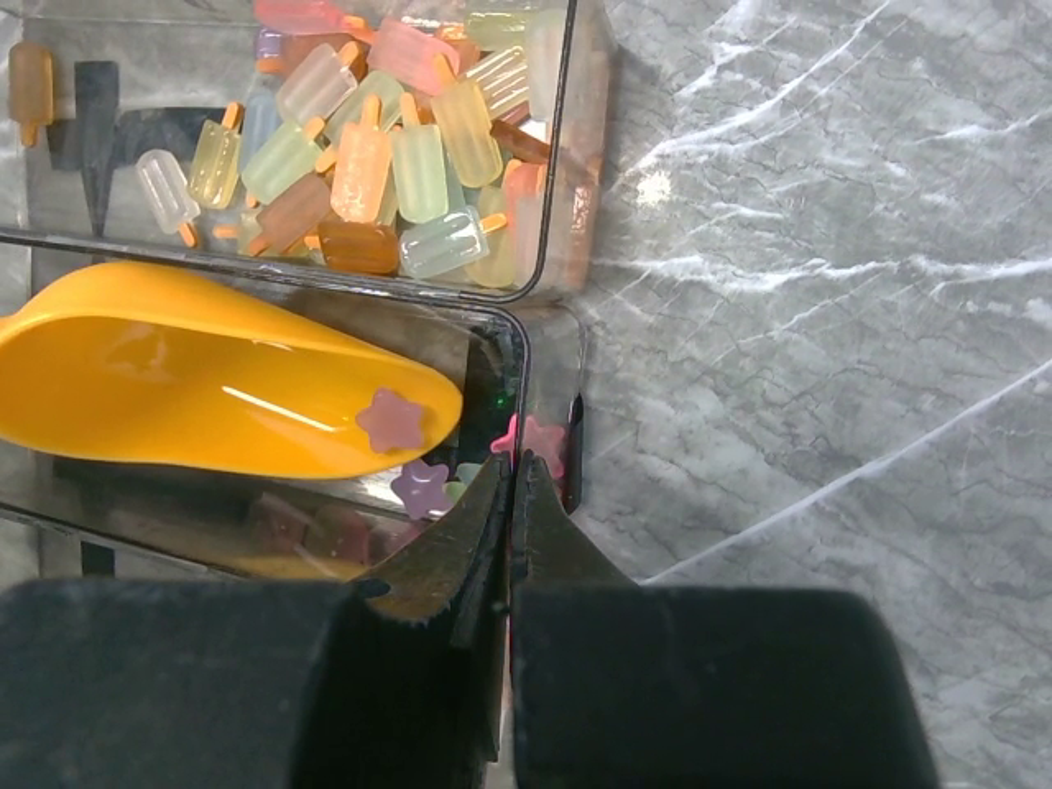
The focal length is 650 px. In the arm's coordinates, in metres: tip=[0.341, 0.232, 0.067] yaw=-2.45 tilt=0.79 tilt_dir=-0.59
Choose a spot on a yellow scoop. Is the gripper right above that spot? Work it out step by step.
Yellow scoop: at (137, 362)
Spot straight below the gripper: (558, 439)
Error right in the image ≈ -0.106 m
Error up in the image ≈ 0.024 m
Image right, in the arm's axes = (cos(yaw), sin(yaw)) = (cos(-2.45), sin(-2.45)) = (-0.770, -0.638)
Image up, in the arm's axes = (-sin(yaw), cos(yaw)) = (0.638, -0.770)
Move = error right × image right + error up × image up = -0.106 × (-0.770, -0.638) + 0.024 × (0.638, -0.770) = (0.097, 0.049) m
Goal = tip + move = (0.341, 0.232) + (0.097, 0.049) = (0.438, 0.281) m
Length of the move = √(0.097² + 0.049²) = 0.109 m
Lined up (within 0.02 m)? 0.109 ≥ 0.02, so no
